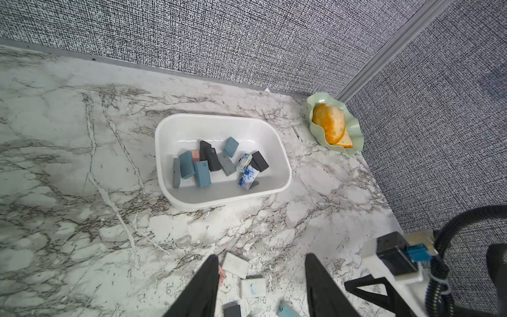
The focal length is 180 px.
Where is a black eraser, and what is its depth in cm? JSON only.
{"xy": [257, 159], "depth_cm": 40.7}
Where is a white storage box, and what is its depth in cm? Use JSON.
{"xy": [180, 132], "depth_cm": 33.6}
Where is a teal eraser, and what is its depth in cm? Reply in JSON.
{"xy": [203, 180], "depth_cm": 32.0}
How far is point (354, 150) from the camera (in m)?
0.52
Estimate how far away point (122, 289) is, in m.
0.23
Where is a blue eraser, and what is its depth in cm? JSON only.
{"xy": [187, 168], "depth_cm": 31.7}
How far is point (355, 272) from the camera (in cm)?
40.6
